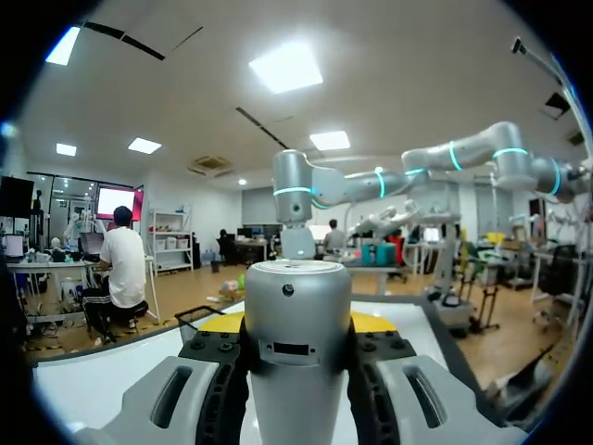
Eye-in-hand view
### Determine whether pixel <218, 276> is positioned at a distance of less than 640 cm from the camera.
Yes

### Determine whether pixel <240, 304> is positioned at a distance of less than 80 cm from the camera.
Yes

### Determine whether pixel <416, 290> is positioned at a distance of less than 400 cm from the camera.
Yes

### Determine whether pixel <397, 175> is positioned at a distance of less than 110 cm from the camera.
Yes

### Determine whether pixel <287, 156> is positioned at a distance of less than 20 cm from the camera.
No

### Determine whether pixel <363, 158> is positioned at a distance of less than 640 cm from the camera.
Yes

